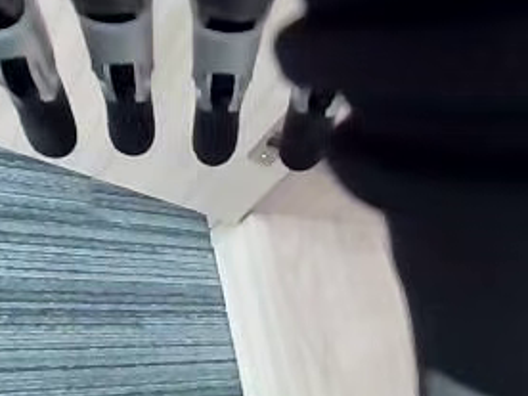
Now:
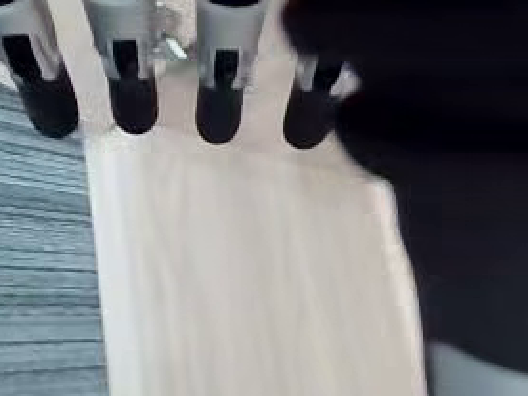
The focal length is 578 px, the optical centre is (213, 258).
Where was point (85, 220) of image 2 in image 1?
[219, 310]
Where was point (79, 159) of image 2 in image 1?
[208, 251]
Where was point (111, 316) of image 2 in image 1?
out of view
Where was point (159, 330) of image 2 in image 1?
out of view
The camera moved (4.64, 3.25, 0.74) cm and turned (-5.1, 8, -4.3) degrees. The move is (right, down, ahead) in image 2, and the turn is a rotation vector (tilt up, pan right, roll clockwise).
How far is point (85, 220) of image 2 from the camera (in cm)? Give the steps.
Same point in image 1: (219, 310)
Lens distortion: small
Corrected for the turn = (219, 310) rotated by (5.1, -8, 4.3) degrees = (136, 256)
Parallax in x = 136 - 85 = 51 px
Pixels from centre = 136 - 213 = -77 px
Depth = (focal length × move right - pixels from centre × move ahead) / parallax = (578 × 4.64 - (-77) × 0.74) / 51 = (2681.92 - (-56.98)) / 51 = 2738.9 / 51 = 53.7 cm
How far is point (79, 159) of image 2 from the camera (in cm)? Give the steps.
Same point in image 1: (208, 251)
Lens distortion: small
Corrected for the turn = (208, 251) rotated by (5.1, -8, 4.3) degrees = (129, 196)
Parallax in x = 129 - 79 = 50 px
Pixels from centre = 129 - 213 = -84 px
Depth = (focal length × move right - pixels from centre × move ahead) / parallax = (578 × 4.64 - (-84) × 0.74) / 50 = (2681.92 - (-62.16)) / 50 = 2744.08 / 50 = 54.9 cm
